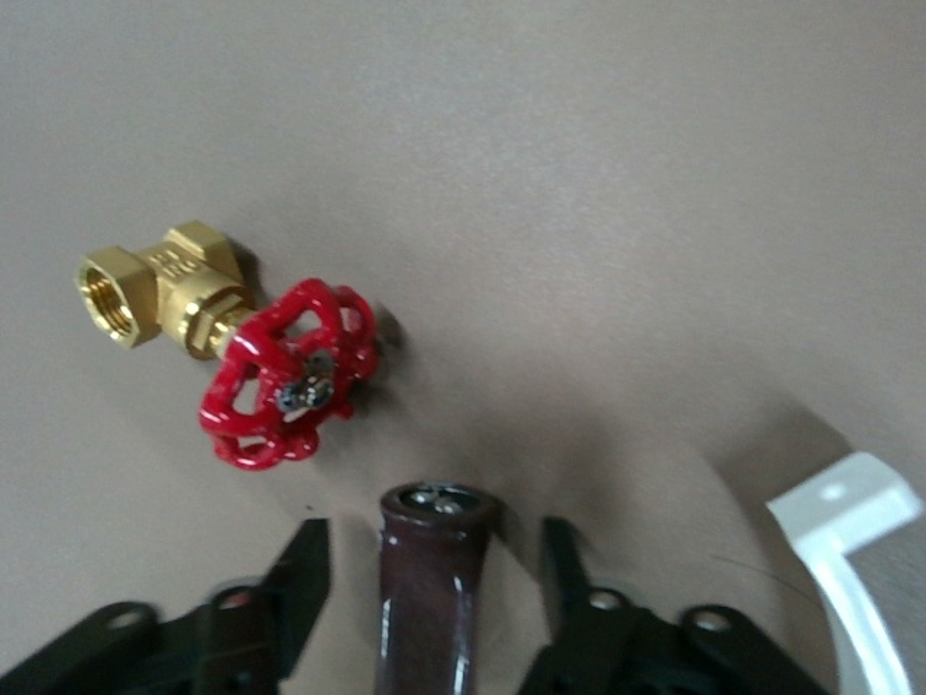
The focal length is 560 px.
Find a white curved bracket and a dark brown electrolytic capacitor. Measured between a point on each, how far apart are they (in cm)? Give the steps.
White curved bracket: pixel (854, 503), depth ≈ 11.7 cm
Dark brown electrolytic capacitor: pixel (436, 521), depth ≈ 13.4 cm
Difference across the image ≈ 8.9 cm
Depth difference = 13.4 - 11.7 = 1.7 cm
Straight-line distance = √(difference across the image² + depth difference²) = √(8.9² + 1.7²) = 9.1 cm
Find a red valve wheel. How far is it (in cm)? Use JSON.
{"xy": [307, 372], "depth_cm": 12.9}
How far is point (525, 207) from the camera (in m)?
0.15
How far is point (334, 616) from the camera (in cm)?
17.1
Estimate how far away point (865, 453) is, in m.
0.13
